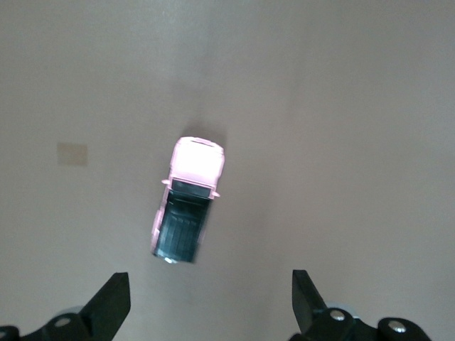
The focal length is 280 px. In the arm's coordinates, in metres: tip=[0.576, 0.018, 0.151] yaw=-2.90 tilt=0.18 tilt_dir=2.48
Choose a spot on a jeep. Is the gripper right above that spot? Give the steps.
Jeep: at (187, 202)
Where the gripper would land: (206, 210)
Gap right in the image: about -0.017 m
Gap up in the image: about 0.009 m
Image right, in the arm's axes = (cos(yaw), sin(yaw)) = (cos(-2.90), sin(-2.90)) = (-0.971, -0.239)
Image up, in the arm's axes = (-sin(yaw), cos(yaw)) = (0.239, -0.971)
Move = gap right * image right + gap up * image up = -0.017 * (-0.971, -0.239) + 0.009 * (0.239, -0.971) = (0.019, -0.005) m
Target = tip + move = (0.576, 0.018) + (0.019, -0.005) = (0.595, 0.013) m
Length of the move = sqrt(0.019^2 + (-0.005)^2) = 0.01965 m
Lined up (within 0.02 m)? 0.01965 < 0.02, so yes
